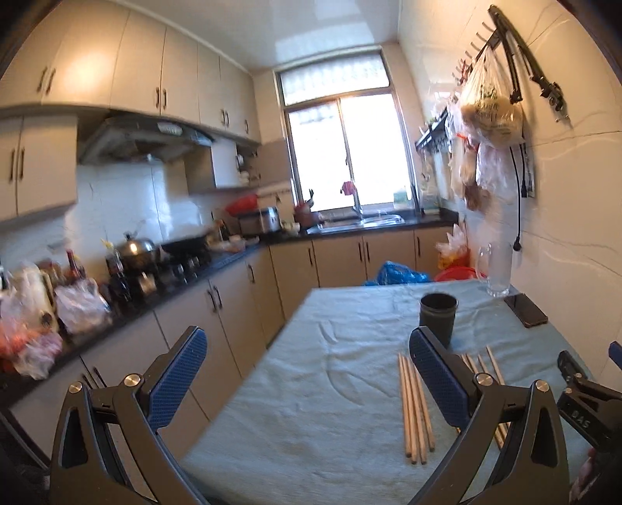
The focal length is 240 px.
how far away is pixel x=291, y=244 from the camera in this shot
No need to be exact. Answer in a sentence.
The depth is 71 in.
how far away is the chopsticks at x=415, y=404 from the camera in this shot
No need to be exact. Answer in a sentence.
The depth is 12 in.
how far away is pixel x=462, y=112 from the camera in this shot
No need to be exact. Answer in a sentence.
The depth is 22 in.
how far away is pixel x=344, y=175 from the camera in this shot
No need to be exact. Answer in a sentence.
The depth is 86 in.
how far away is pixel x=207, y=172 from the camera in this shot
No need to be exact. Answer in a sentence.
The depth is 63 in.
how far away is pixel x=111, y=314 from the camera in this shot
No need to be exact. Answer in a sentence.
The depth is 27 in.
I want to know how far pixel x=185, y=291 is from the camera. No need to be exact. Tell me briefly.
Close to 39 in.
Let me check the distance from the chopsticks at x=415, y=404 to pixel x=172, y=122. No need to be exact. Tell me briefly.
Somewhere around 61 in.
